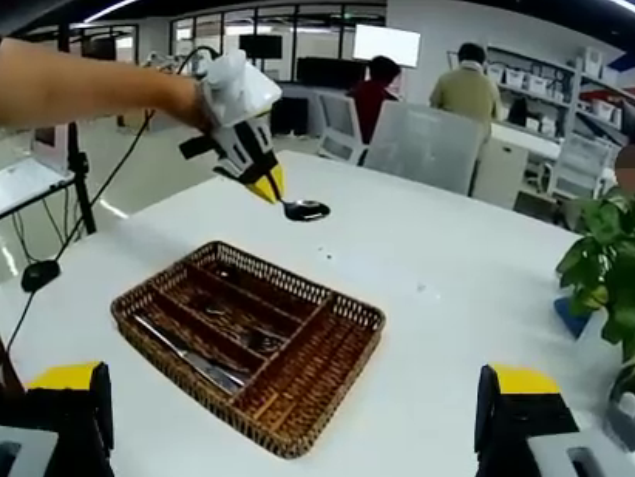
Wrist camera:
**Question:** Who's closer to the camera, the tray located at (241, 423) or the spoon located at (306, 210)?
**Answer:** It's the tray.

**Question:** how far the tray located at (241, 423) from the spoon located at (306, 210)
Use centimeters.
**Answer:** That's roughly 27.3 cm.

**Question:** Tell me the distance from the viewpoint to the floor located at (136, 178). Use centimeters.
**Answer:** Around 311.2 cm.

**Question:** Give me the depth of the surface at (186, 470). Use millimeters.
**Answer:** Close to 279 mm.

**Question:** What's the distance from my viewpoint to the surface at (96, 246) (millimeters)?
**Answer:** It's about 620 mm away.

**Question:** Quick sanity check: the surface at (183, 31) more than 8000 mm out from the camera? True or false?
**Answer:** False

